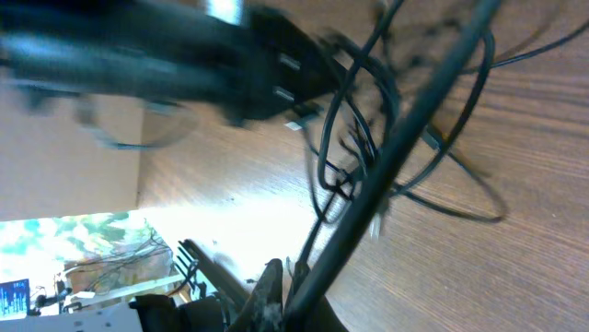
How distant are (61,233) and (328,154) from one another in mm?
2588

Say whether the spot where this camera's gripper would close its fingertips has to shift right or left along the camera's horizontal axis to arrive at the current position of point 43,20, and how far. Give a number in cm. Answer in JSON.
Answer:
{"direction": "left", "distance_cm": 11.3}

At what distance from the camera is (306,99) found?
0.711 feet

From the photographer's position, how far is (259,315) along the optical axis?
61 mm

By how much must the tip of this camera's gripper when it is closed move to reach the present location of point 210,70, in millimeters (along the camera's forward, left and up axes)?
(74, 46, 88)

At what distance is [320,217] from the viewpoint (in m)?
0.354

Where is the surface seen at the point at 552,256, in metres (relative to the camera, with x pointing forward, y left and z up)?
(0.201, -0.177, -0.062)

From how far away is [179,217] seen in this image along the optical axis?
0.653 m

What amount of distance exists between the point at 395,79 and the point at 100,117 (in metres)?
0.767

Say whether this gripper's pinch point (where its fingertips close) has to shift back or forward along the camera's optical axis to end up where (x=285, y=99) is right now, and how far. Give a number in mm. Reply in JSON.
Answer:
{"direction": "forward", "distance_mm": 108}

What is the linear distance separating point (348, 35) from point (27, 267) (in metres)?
2.719

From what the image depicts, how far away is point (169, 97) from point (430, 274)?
251 mm

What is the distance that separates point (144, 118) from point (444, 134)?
79.6cm

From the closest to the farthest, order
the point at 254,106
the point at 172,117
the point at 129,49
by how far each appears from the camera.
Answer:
1. the point at 129,49
2. the point at 254,106
3. the point at 172,117

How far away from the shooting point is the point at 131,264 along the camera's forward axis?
7.600 feet

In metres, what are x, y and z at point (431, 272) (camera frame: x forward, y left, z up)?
(0.260, -0.122, -0.094)

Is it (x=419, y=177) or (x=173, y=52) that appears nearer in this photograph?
(x=173, y=52)

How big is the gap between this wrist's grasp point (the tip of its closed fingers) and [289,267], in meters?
0.315

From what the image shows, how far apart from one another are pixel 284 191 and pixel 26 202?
0.710m

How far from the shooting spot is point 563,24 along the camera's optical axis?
198mm

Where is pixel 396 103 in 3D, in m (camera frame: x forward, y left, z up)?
(0.284, -0.099, 0.058)

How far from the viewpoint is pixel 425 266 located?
0.264 metres

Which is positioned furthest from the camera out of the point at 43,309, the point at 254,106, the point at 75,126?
the point at 43,309

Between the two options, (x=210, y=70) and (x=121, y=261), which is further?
(x=121, y=261)

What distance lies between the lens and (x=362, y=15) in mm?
312

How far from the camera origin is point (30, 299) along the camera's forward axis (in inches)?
73.93

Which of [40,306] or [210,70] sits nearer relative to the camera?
[210,70]
